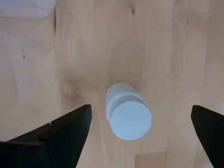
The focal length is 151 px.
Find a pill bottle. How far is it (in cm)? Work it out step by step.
Position in the image: (127, 111)
Edge pixels: (107, 119), (145, 102)
Size in the image = sqrt((145 - 107)^2 + (119 - 102)^2) = 42 px
Actual size ≈ 3.9 cm
Depth = focal length * actual size / size in the image = 151 * 3.9 / 42 = 14.0 cm
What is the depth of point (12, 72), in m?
0.177
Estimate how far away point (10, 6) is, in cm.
16.5
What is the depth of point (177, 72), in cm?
21.0
